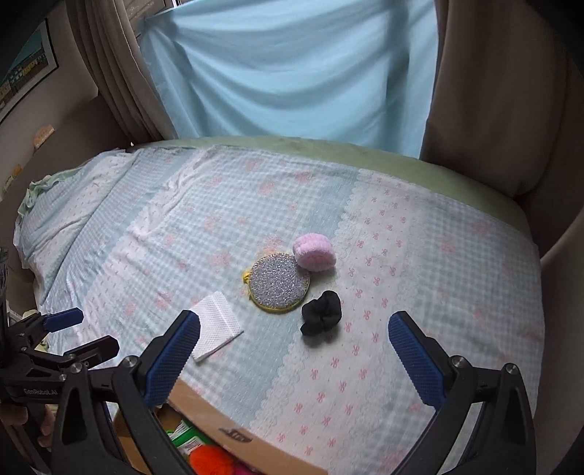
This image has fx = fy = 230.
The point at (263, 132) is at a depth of 92 cm.
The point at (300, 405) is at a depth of 28 cm.
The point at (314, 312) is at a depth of 32 cm.
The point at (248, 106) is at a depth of 82 cm.
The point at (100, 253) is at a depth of 53 cm.
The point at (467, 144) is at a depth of 41 cm.
